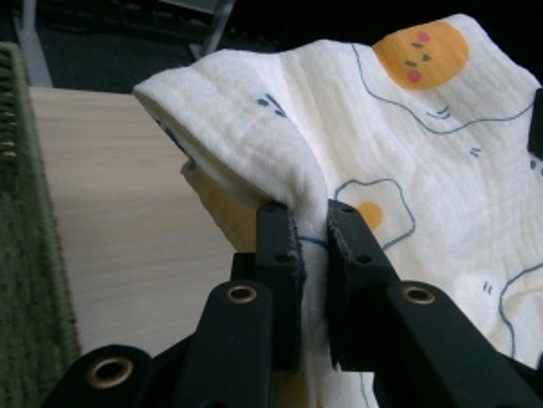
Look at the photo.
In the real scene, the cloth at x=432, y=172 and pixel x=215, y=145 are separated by 0.093 m, point to point.
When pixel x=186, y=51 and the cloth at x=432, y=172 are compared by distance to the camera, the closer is the cloth at x=432, y=172.
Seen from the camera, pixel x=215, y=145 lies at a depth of 0.090 m.
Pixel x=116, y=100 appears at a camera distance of 0.452 m.
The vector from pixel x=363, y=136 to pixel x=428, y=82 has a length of 0.061 m.
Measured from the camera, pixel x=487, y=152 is 0.166 m away.
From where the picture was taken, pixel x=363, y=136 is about 0.133 m away.
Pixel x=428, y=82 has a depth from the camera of 0.171 m.
